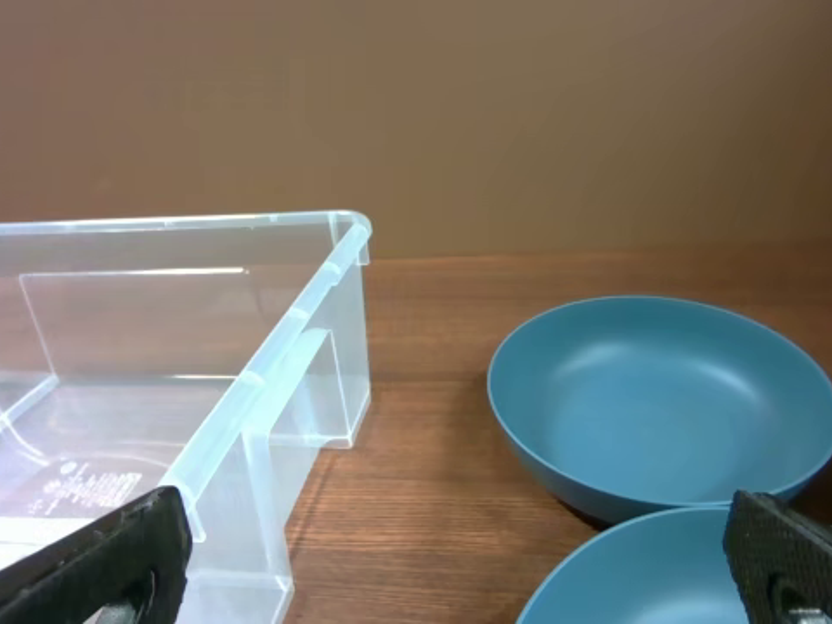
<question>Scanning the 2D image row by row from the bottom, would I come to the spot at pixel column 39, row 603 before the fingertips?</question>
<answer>Yes.</answer>
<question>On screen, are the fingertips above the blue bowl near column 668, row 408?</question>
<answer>No.</answer>
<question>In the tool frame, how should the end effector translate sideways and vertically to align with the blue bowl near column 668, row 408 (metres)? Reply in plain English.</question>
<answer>In the tool frame, pointing the fingers straight at the blue bowl near column 668, row 408 calls for a shift of 0.133 metres to the right and 0.149 metres down.</answer>
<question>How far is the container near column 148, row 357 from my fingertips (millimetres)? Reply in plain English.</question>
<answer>The Euclidean distance from the gripper fingertips to the container near column 148, row 357 is 436 millimetres.</answer>
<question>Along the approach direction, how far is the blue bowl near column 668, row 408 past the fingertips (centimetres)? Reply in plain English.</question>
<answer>To be level with the blue bowl near column 668, row 408, the gripper must still advance 25.1 centimetres.</answer>
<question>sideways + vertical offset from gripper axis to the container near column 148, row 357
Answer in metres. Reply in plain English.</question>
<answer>To center the container near column 148, row 357 on the tool axis, the gripper moves 0.260 metres to the left and 0.149 metres down.</answer>
